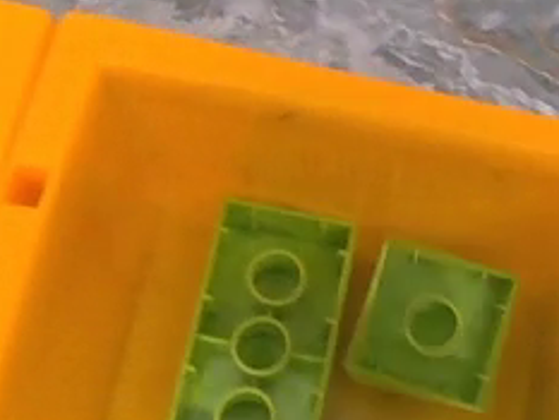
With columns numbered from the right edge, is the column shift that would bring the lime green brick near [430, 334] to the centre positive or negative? Positive
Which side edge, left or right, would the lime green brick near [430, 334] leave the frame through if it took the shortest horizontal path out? Right
